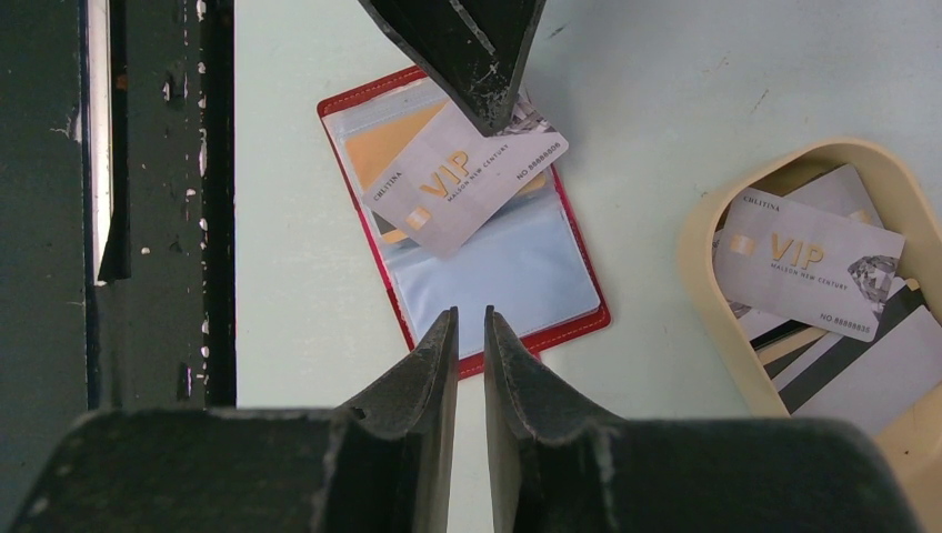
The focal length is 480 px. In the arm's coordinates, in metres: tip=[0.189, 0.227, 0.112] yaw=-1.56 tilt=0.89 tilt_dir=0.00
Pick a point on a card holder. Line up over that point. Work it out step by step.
Card holder: pixel (518, 269)
Spot straight below the gripper: (468, 298)
Error right in the picture ~ 0.026 m
Error up in the picture ~ 0.016 m
Picture right, in the arm's axes = (cos(yaw), sin(yaw)) = (cos(-1.56), sin(-1.56)) = (0.011, -1.000)
Picture up, in the arm's axes = (-sin(yaw), cos(yaw)) = (1.000, 0.011)
Move = error right * picture right + error up * picture up = 0.026 * (0.011, -1.000) + 0.016 * (1.000, 0.011) = (0.016, -0.026) m
Goal = tip + move = (0.189, 0.227) + (0.016, -0.026) = (0.205, 0.201) m
Length of the move = sqrt(0.016**2 + (-0.026)**2) = 0.031 m
Lined up already (within 0.02 m)? 0.031 >= 0.02, so no
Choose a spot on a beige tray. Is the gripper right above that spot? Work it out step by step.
Beige tray: pixel (911, 439)
Spot straight below the gripper: (468, 298)
Error right in the picture ~ 0.235 m
Error up in the picture ~ -0.074 m
Picture right, in the arm's axes = (cos(yaw), sin(yaw)) = (cos(-1.56), sin(-1.56)) = (0.011, -1.000)
Picture up, in the arm's axes = (-sin(yaw), cos(yaw)) = (1.000, 0.011)
Move = error right * picture right + error up * picture up = 0.235 * (0.011, -1.000) + (-0.074) * (1.000, 0.011) = (-0.071, -0.236) m
Goal = tip + move = (0.189, 0.227) + (-0.071, -0.236) = (0.118, -0.009) m
Length of the move = sqrt((-0.071)**2 + (-0.236)**2) = 0.246 m
Lined up (within 0.02 m)? 0.246 >= 0.02, so no
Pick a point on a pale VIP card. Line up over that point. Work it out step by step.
Pale VIP card: pixel (805, 263)
Spot straight below the gripper: (468, 298)
Error right in the picture ~ 0.160 m
Error up in the picture ~ 0.019 m
Picture right, in the arm's axes = (cos(yaw), sin(yaw)) = (cos(-1.56), sin(-1.56)) = (0.011, -1.000)
Picture up, in the arm's axes = (-sin(yaw), cos(yaw)) = (1.000, 0.011)
Move = error right * picture right + error up * picture up = 0.160 * (0.011, -1.000) + 0.019 * (1.000, 0.011) = (0.021, -0.160) m
Goal = tip + move = (0.189, 0.227) + (0.021, -0.160) = (0.210, 0.067) m
Length of the move = sqrt(0.021**2 + (-0.160)**2) = 0.161 m
Lined up already (within 0.02 m)? 0.161 >= 0.02, so no
